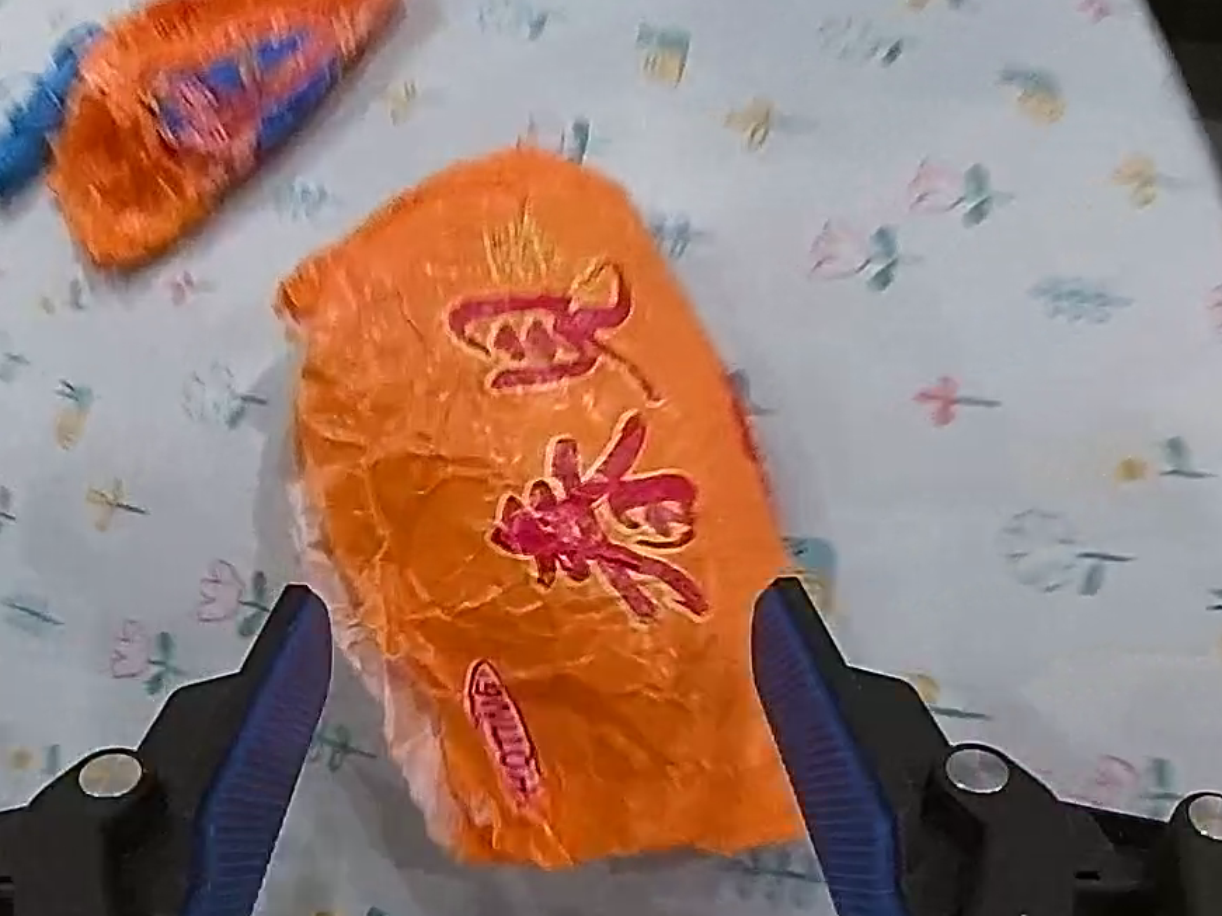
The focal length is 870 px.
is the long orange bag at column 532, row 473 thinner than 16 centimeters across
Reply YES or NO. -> YES
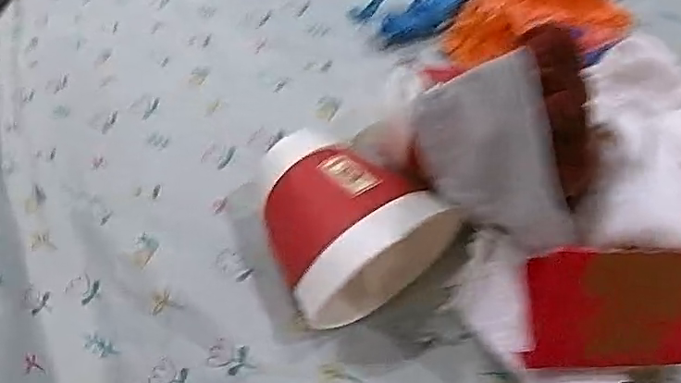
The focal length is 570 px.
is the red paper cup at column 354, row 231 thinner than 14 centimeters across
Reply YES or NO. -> YES
